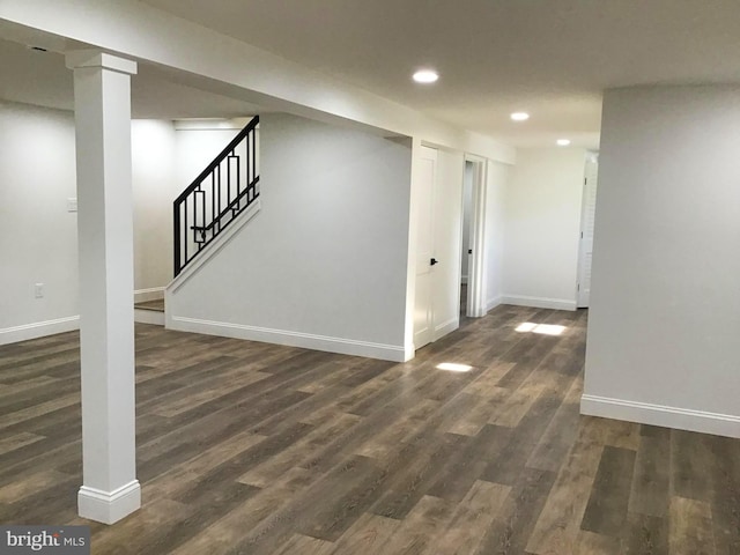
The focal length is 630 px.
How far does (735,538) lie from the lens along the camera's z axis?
112 inches

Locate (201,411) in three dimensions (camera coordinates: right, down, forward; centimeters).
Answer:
(-118, 94, 441)

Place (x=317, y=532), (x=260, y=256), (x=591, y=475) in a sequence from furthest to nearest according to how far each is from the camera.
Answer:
(x=260, y=256)
(x=591, y=475)
(x=317, y=532)

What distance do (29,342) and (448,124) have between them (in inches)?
185

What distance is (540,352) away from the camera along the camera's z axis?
6402 mm

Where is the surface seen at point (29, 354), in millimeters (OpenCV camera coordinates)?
(-3135, 708, 5789)

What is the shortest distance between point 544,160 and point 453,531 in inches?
275

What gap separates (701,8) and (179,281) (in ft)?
18.3

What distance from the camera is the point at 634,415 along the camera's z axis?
437 cm

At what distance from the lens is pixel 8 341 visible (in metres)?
6.17

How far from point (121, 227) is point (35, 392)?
104 inches

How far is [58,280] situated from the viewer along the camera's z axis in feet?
21.9

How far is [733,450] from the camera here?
12.8 ft

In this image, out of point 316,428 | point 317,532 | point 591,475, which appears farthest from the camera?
point 316,428

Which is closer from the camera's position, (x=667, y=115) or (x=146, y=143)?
(x=667, y=115)

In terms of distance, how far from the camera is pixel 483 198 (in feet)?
26.4

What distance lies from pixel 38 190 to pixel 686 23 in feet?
19.6

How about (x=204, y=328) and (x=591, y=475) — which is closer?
(x=591, y=475)

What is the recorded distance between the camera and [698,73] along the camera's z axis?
3.68 meters

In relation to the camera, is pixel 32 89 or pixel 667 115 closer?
pixel 667 115

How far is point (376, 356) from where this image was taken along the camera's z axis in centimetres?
593

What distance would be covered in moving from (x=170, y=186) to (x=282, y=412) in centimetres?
488

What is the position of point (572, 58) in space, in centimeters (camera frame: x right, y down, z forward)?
(110, -119, 342)
